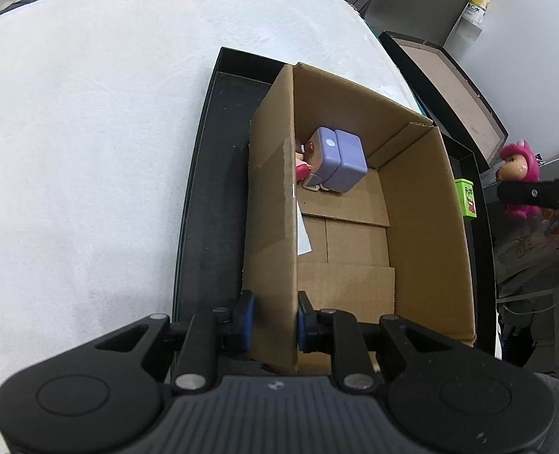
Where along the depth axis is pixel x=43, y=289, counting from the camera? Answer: roughly 6.4 inches
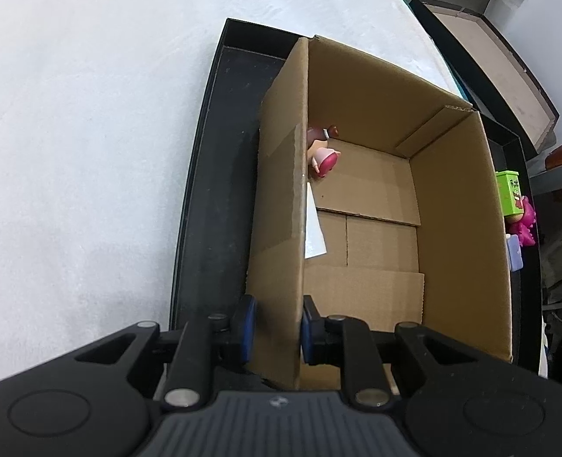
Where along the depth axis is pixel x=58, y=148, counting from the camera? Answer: roughly 8.1 inches
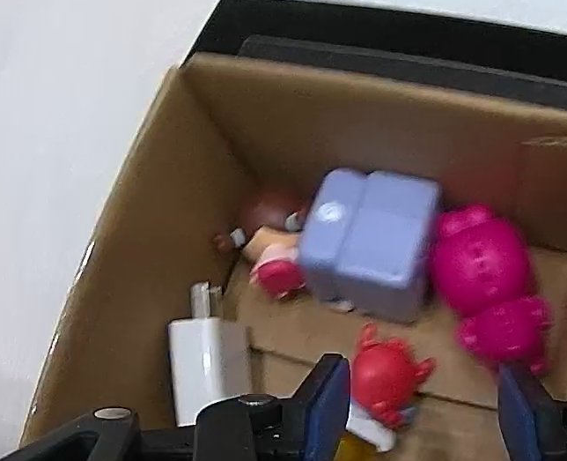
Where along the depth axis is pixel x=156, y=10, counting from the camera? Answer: roughly 15.6 inches
